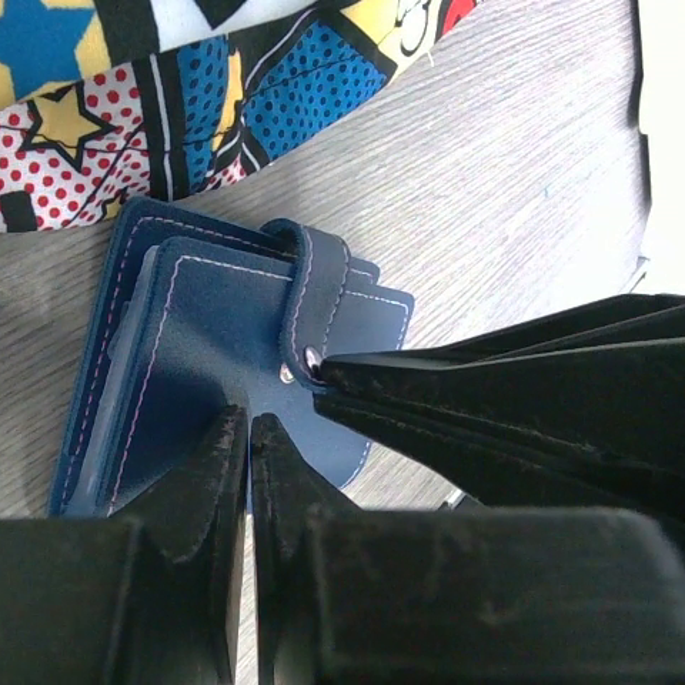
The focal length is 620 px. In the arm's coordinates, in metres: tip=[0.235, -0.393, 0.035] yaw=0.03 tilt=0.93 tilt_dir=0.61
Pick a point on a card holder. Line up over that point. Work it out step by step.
Card holder: pixel (231, 300)
Where the gripper would land: (189, 394)
Error right in the image ≈ -0.003 m
Error up in the image ≈ 0.032 m
Image right, in the arm's axes = (cos(yaw), sin(yaw)) = (cos(0.03), sin(0.03)) = (1.000, 0.030)
Image up, in the arm's axes = (-sin(yaw), cos(yaw)) = (-0.030, 1.000)
Move = error right × image right + error up × image up = -0.003 × (1.000, 0.030) + 0.032 × (-0.030, 1.000) = (-0.004, 0.032) m
Target = tip + move = (0.235, -0.393) + (-0.004, 0.032) = (0.231, -0.361) m
Length of the move = √((-0.004)² + 0.032²) = 0.032 m
Already lined up (within 0.02 m)? 0.032 ≥ 0.02, so no
